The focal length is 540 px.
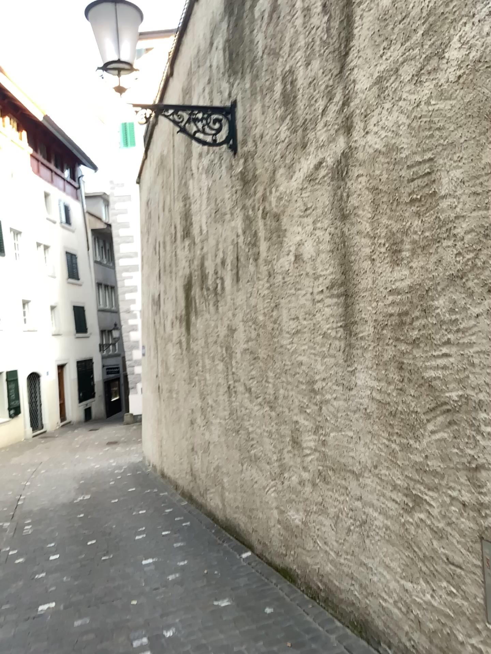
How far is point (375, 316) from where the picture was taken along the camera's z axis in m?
2.47

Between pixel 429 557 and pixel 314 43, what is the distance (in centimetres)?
268

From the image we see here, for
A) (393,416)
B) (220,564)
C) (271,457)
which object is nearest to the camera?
(393,416)

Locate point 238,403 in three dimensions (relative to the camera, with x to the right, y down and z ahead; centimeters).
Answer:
(-6, 75, 484)

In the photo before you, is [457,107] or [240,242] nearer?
[457,107]

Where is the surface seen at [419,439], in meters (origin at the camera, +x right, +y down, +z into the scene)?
(0.70, 0.48, 2.18)

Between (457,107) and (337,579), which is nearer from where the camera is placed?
(457,107)

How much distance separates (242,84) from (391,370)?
120 inches

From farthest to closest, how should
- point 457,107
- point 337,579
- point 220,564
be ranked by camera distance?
1. point 220,564
2. point 337,579
3. point 457,107

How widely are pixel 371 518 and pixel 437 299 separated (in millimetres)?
1181

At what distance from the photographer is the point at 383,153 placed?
238 cm

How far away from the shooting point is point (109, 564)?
4688 millimetres

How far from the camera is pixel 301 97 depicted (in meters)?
3.24

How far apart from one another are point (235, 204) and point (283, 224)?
1.27 m

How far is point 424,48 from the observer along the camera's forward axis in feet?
6.82

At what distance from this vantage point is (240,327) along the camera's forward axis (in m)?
4.70

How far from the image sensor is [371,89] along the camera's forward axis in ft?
8.12

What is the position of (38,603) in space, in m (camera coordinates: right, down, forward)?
(-1.52, 2.09, 4.02)

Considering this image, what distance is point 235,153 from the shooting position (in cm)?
467

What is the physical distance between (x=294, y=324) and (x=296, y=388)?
1.33 ft

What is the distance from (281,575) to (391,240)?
279cm

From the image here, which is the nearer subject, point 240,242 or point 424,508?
point 424,508

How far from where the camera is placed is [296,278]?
336 centimetres
